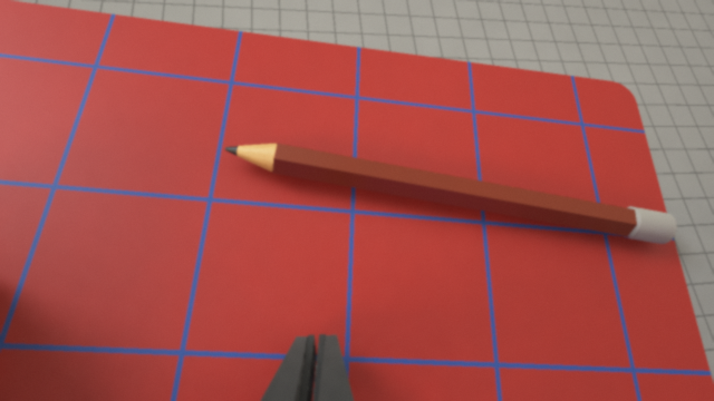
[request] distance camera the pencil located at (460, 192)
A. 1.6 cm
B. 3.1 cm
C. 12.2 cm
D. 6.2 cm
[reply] C. 12.2 cm
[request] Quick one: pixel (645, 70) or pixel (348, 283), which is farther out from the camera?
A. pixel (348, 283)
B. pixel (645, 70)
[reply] B. pixel (645, 70)
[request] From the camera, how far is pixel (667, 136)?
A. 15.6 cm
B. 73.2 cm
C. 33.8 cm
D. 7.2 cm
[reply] A. 15.6 cm
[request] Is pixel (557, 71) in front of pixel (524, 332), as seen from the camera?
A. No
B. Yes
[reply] A. No
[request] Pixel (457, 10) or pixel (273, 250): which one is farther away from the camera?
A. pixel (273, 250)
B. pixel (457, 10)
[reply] B. pixel (457, 10)
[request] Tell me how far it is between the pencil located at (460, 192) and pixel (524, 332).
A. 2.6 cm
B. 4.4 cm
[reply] B. 4.4 cm
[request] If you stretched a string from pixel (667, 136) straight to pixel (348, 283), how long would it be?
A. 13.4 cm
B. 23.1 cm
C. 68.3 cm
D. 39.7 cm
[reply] A. 13.4 cm
